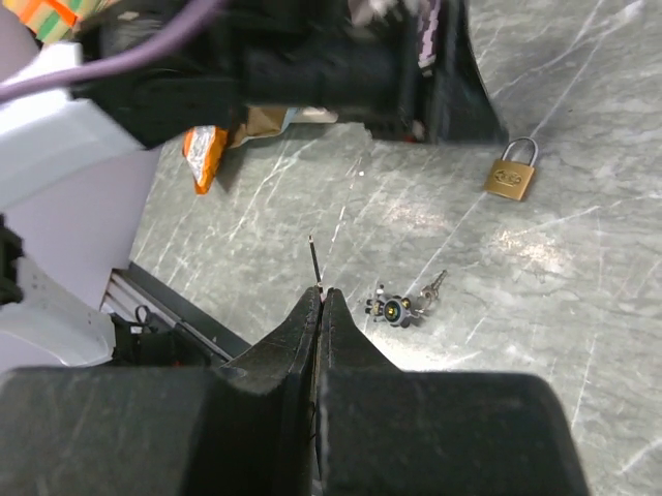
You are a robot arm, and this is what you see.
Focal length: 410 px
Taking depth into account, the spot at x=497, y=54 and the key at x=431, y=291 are 246 mm apart.
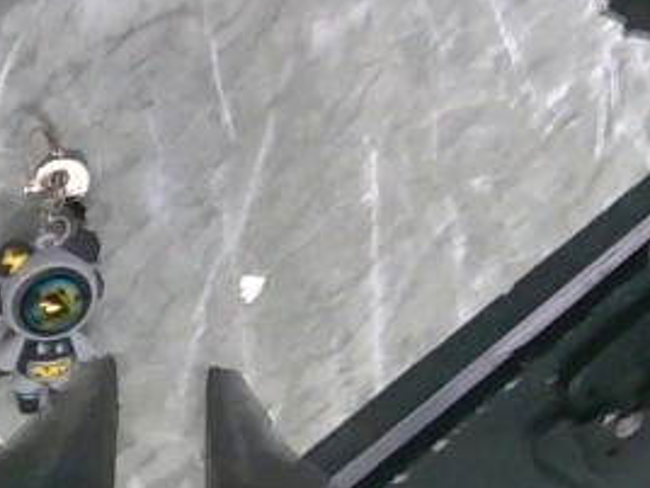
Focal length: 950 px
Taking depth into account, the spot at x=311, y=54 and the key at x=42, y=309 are 109 mm apart.
